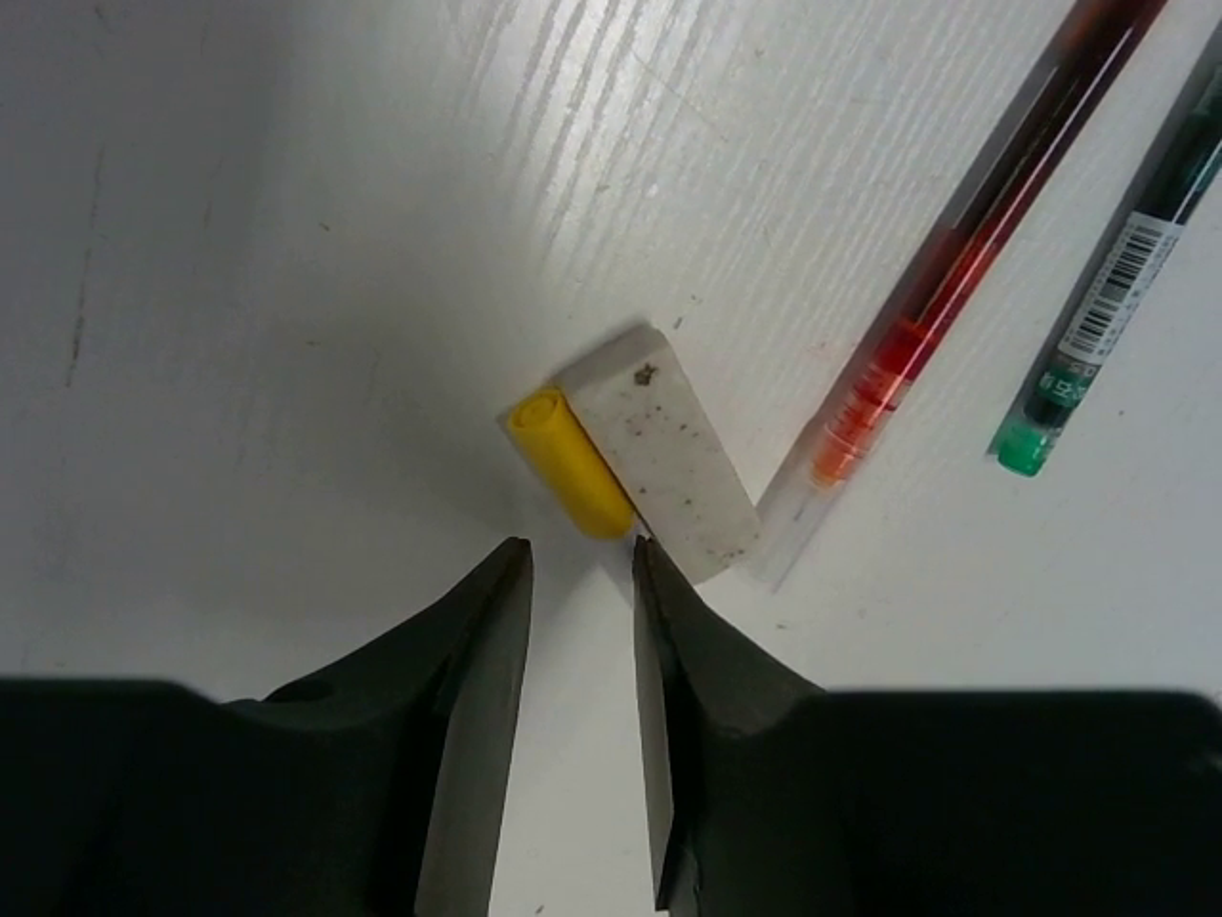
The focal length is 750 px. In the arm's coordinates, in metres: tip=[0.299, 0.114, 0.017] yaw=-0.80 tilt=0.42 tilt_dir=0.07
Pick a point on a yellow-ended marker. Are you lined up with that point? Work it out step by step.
Yellow-ended marker: pixel (545, 428)
Spot straight below the gripper: (569, 526)
Gap right in the image ≈ -0.005 m
Gap up in the image ≈ 0.029 m
Image right, in the arm's axes = (cos(yaw), sin(yaw)) = (cos(-0.80), sin(-0.80)) = (0.697, -0.717)
Image up, in the arm's axes = (-sin(yaw), cos(yaw)) = (0.717, 0.697)
Move = gap right × image right + gap up × image up = -0.005 × (0.697, -0.717) + 0.029 × (0.717, 0.697) = (0.017, 0.024) m
New position = tip + move = (0.299, 0.114) + (0.017, 0.024) = (0.316, 0.138) m
Length of the move = √(0.017² + 0.024²) = 0.029 m
Lined up (within 0.02 m)? 0.029 ≥ 0.02, so no
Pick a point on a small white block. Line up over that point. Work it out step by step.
Small white block: pixel (631, 392)
Spot straight below the gripper: (569, 526)
Gap right in the image ≈ 0.010 m
Gap up in the image ≈ 0.033 m
Image right, in the arm's axes = (cos(yaw), sin(yaw)) = (cos(-0.80), sin(-0.80)) = (0.697, -0.717)
Image up, in the arm's axes = (-sin(yaw), cos(yaw)) = (0.717, 0.697)
Move = gap right × image right + gap up × image up = 0.010 × (0.697, -0.717) + 0.033 × (0.717, 0.697) = (0.031, 0.016) m
New position = tip + move = (0.299, 0.114) + (0.031, 0.016) = (0.330, 0.130) m
Length of the move = √(0.031² + 0.016²) = 0.035 m
Lined up before the move (within 0.02 m)? 0.035 ≥ 0.02, so no
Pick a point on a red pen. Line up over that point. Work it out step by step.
Red pen: pixel (1100, 33)
Spot straight below the gripper: (569, 526)
Gap right in the image ≈ 0.091 m
Gap up in the image ≈ 0.090 m
Image right, in the arm's axes = (cos(yaw), sin(yaw)) = (cos(-0.80), sin(-0.80)) = (0.697, -0.717)
Image up, in the arm's axes = (-sin(yaw), cos(yaw)) = (0.717, 0.697)
Move = gap right × image right + gap up × image up = 0.091 × (0.697, -0.717) + 0.090 × (0.717, 0.697) = (0.128, -0.003) m
New position = tip + move = (0.299, 0.114) + (0.128, -0.003) = (0.427, 0.111) m
Length of the move = √(0.128² + (-0.003)²) = 0.128 m
Lined up before the move (within 0.02 m)? 0.128 ≥ 0.02, so no
